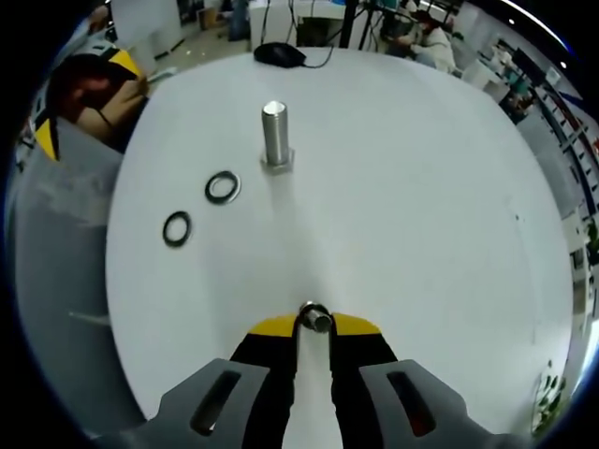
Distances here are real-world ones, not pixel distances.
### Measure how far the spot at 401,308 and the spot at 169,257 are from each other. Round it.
Around 21 centimeters

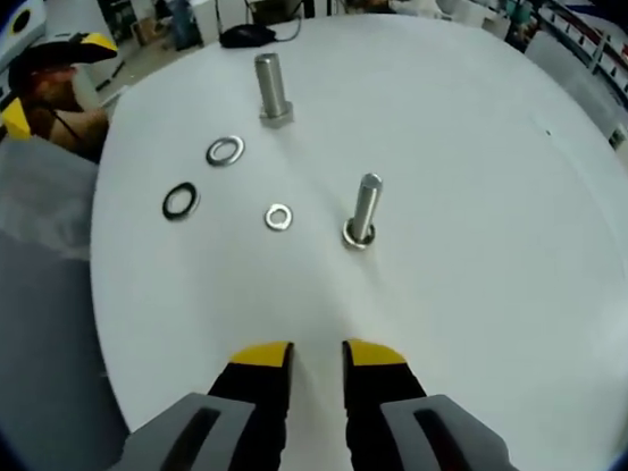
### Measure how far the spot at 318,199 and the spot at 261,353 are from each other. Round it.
Around 11 centimeters

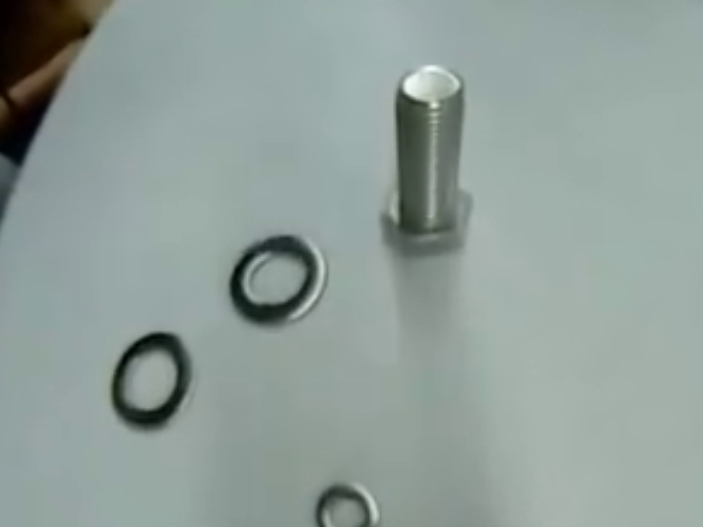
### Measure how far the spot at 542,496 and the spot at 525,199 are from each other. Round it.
Around 11 centimeters

